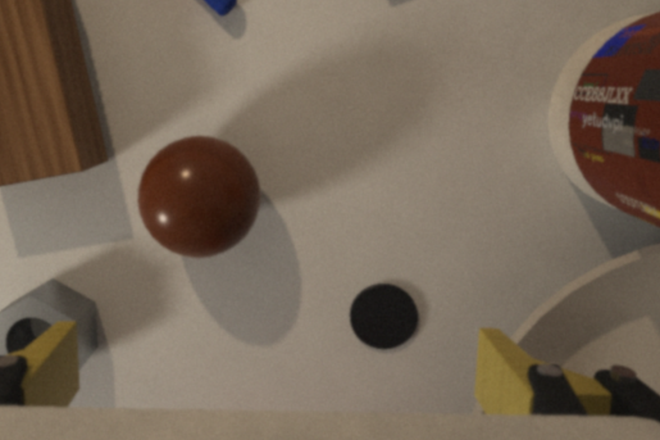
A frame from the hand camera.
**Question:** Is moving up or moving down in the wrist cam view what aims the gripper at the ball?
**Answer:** Up, in its own frame.

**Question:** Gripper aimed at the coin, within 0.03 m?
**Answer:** No

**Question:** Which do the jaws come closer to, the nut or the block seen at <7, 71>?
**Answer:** The nut is nearer.

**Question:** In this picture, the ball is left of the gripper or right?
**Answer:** From what I can see, left.

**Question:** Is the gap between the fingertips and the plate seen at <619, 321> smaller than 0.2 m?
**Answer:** Yes

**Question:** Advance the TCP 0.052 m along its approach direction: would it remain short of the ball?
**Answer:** No

